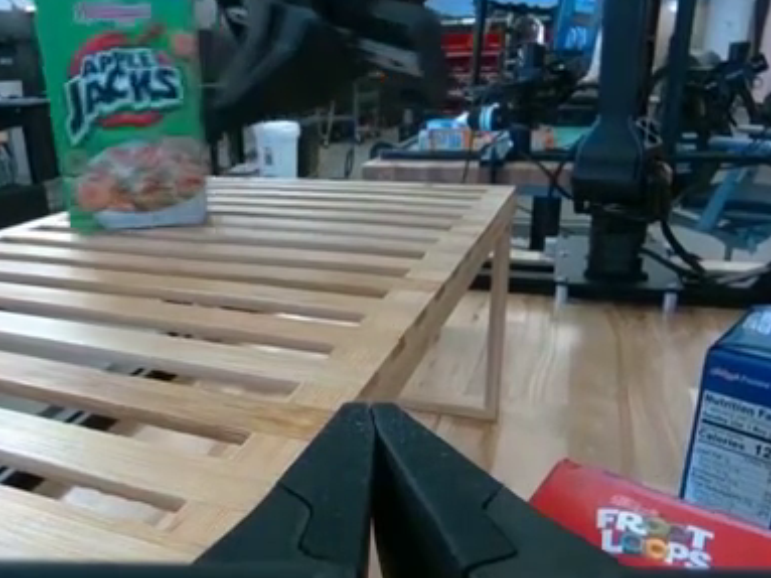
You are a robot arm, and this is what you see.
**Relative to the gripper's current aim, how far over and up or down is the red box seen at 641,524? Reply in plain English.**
Just 7.9 cm to the right and 5.9 cm down.

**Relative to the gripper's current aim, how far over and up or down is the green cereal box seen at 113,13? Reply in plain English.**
Just 10.8 cm to the left and 8.8 cm up.

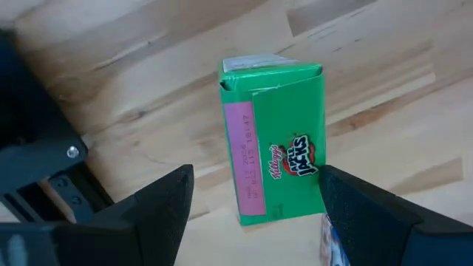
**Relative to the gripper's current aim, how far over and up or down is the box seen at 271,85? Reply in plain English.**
Just 0.3 cm to the right and 4.2 cm up.

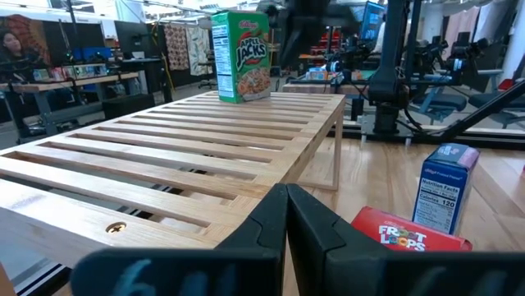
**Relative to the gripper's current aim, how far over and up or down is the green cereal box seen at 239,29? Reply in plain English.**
Just 4.5 cm to the left and 8.7 cm up.

